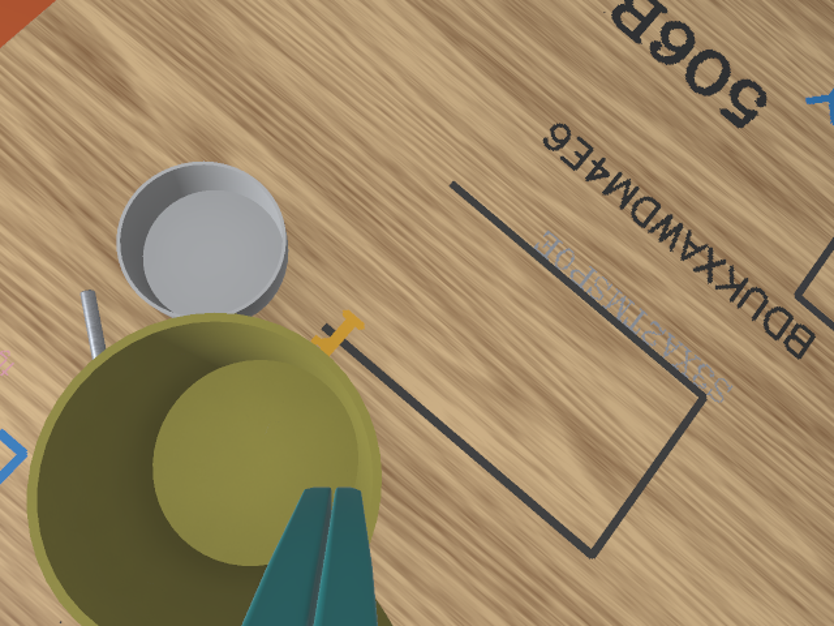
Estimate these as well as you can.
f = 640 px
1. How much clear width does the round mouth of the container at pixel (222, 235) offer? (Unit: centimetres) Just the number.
4.9
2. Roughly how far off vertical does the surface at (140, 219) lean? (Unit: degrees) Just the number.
3
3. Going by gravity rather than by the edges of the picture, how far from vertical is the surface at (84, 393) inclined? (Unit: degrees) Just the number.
1
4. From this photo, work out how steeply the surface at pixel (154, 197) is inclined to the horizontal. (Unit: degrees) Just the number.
88
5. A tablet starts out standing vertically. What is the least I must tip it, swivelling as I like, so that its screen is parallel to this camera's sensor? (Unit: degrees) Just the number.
78
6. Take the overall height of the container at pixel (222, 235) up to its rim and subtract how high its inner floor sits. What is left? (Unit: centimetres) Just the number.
2.0
